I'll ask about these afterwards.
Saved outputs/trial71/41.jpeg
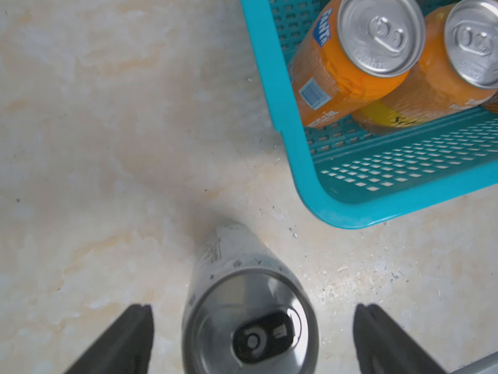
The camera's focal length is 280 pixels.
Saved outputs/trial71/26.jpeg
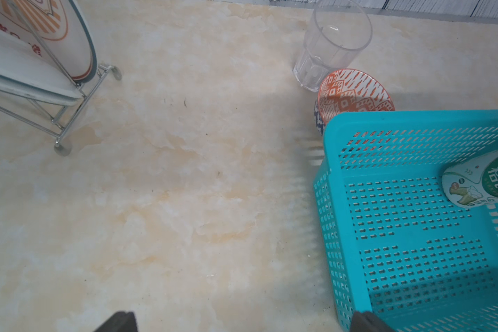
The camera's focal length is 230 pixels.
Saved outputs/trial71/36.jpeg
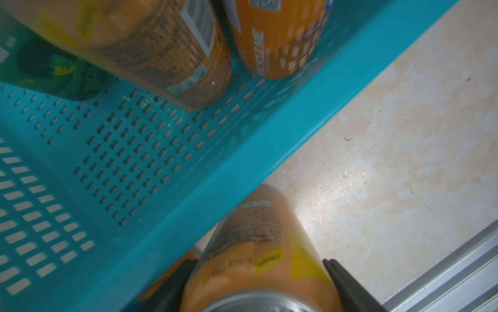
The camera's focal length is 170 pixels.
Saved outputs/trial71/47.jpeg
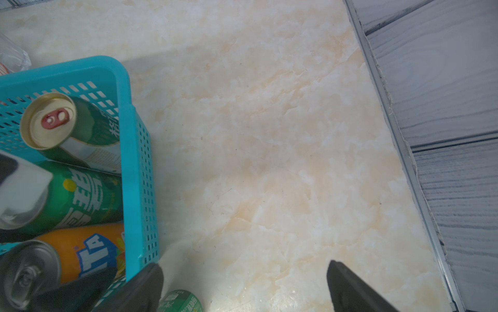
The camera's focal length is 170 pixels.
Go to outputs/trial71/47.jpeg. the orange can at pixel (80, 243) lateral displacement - left by 15 centimetres
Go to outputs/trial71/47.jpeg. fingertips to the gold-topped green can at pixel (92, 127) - 19 centimetres
